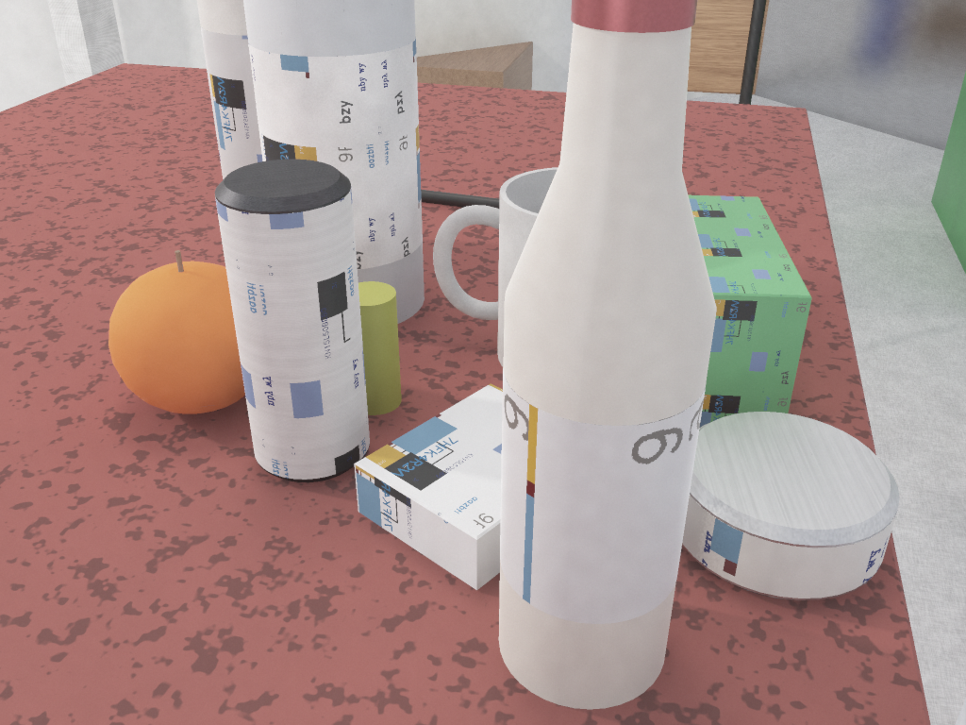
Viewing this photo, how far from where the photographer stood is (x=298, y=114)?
0.468 m

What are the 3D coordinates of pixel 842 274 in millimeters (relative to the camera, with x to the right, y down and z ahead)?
(1033, -253, 2639)

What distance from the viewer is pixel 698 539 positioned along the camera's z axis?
358mm

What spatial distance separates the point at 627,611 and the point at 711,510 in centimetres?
7.7

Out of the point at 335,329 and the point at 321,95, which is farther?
the point at 321,95

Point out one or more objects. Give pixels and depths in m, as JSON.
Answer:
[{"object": "bottle", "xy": [605, 371], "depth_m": 0.241}, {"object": "can", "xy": [296, 314], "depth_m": 0.364}]

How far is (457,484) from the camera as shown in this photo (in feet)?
1.205

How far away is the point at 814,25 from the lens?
395.7 centimetres

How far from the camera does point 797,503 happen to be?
1.134ft

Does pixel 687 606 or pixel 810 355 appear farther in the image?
pixel 810 355

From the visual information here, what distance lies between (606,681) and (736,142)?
0.653m

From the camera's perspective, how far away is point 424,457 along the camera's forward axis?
1.257ft

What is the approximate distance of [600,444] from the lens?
0.252m

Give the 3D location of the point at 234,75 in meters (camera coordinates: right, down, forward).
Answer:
(-0.144, -0.166, 0.531)

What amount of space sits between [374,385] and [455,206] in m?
0.287

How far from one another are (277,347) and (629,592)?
0.174m

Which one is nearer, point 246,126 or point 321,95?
point 321,95

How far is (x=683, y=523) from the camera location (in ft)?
0.945
